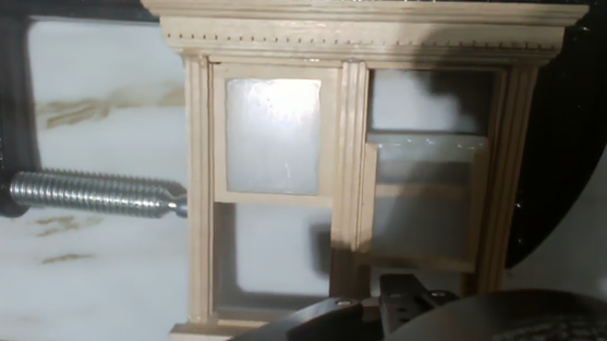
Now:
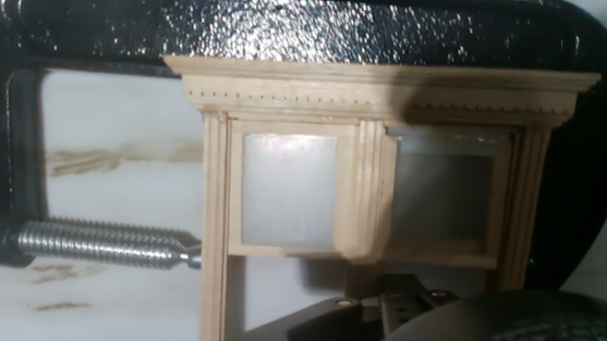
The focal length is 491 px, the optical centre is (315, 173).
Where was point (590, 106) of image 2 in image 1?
[580, 43]
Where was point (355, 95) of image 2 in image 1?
[336, 34]
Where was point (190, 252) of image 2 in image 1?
[178, 200]
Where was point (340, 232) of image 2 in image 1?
[325, 177]
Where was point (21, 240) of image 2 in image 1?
[12, 190]
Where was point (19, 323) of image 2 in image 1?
[17, 272]
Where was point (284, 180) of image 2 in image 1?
[268, 126]
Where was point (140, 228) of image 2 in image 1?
[130, 178]
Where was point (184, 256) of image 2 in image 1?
[172, 205]
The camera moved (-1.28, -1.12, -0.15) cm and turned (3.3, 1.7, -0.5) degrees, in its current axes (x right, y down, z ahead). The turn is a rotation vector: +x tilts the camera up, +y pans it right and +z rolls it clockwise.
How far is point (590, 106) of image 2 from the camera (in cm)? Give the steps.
Match in image 1: (580, 43)
Lens distortion: small
With the camera's turn undone = (580, 43) rotated by (-3.3, -1.7, 0.5) degrees = (559, 77)
Shift in x = 559 - 590 = -31 px
Pixels from centre = 559 - 315 = 244 px
Depth = (focal length * move right - pixels from centre * move ahead) / shift = (491 * (-1.28) - 244 * (-0.15)) / (-31) = (-628.48 - (-36.6)) / (-31) = -591.88 / (-31) = 19.1 cm
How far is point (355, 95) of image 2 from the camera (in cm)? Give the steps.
Match in image 1: (336, 34)
Lens distortion: small
With the camera's turn undone = (336, 34) rotated by (-3.3, -1.7, 0.5) degrees = (322, 64)
Shift in x = 322 - 355 = -33 px
Pixels from centre = 322 - 315 = 7 px
Depth = (focal length * move right - pixels from centre * move ahead) / shift = (491 * (-1.28) - 7 * (-0.15)) / (-33) = (-628.48 - (-1.05)) / (-33) = -627.43 / (-33) = 19.0 cm
